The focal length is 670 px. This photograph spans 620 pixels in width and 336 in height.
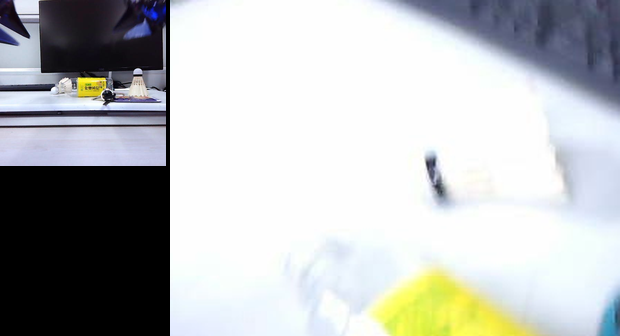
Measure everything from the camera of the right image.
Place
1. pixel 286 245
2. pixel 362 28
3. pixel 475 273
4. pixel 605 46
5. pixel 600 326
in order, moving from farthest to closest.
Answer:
pixel 362 28
pixel 605 46
pixel 286 245
pixel 475 273
pixel 600 326

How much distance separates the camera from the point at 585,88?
1.283 feet

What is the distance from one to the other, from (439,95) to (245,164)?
5.00 inches

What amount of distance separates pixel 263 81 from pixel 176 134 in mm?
69

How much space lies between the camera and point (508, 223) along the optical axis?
341 mm

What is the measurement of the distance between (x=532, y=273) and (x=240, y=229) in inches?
6.34

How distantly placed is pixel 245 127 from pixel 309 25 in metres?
0.123

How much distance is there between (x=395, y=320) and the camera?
0.780 feet

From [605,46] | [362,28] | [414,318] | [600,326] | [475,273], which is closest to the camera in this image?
[414,318]

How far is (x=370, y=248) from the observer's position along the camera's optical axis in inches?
13.66

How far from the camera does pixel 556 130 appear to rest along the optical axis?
0.391 m

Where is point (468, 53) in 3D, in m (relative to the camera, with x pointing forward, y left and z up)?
(0.468, -0.052, 0.080)

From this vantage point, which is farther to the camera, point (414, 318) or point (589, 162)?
point (589, 162)

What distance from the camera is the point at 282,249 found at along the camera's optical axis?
0.358 m

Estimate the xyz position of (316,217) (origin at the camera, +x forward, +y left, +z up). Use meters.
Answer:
(0.371, 0.042, -0.027)

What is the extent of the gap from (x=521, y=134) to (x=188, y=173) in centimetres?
20.8

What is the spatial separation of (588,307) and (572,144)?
0.380 feet

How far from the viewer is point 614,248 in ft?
1.037

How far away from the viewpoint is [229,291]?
1.126 ft

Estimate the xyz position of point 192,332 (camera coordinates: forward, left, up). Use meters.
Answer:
(0.328, 0.094, -0.078)

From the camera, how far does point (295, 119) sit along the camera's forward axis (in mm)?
443

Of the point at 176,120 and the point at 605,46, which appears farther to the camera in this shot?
the point at 176,120

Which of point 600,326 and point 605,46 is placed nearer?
point 600,326
